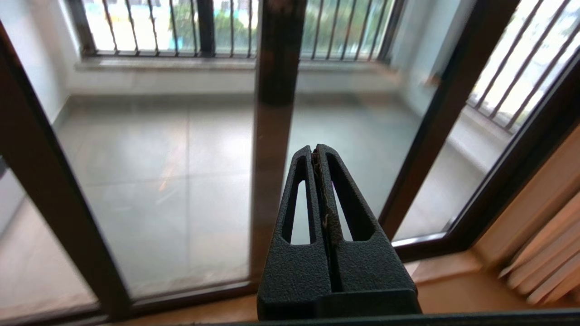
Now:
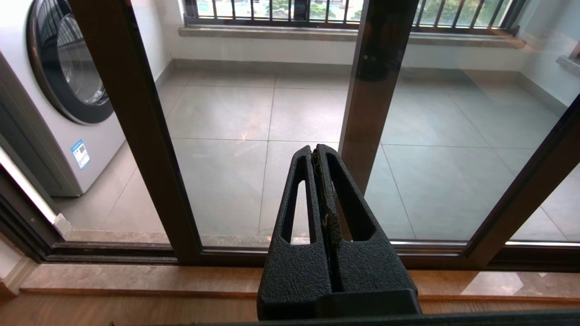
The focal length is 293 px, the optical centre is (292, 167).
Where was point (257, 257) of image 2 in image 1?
[190, 299]
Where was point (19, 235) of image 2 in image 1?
out of view
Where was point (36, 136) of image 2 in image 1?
out of view
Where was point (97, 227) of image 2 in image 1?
[1, 302]
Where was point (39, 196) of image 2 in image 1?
out of view
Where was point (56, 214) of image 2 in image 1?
out of view
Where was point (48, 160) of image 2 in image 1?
out of view
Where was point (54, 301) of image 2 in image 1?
out of view
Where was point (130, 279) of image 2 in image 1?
out of view
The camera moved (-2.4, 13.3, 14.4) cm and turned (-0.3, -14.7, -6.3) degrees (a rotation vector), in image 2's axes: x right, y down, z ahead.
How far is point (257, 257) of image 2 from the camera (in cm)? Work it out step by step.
Same point in image 1: (190, 299)
Lens distortion: small
With the camera's turn undone = (190, 299) rotated by (0.3, 14.7, 6.3) degrees = (256, 282)
Shift in y = 282 - 257 = 25 px
Pixels from centre = 282 - 167 = 115 px
Depth = (focal length · move down - pixels from centre · move ahead) / shift = (293 · 13.3 - 115 · 14.4) / 25 = (3896.9 - 1656) / 25 = 2240.9 / 25 = 89.6 cm
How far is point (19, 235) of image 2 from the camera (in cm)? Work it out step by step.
Same point in image 1: out of view, so can't triangulate
Depth by eye ≈ 84.6 cm
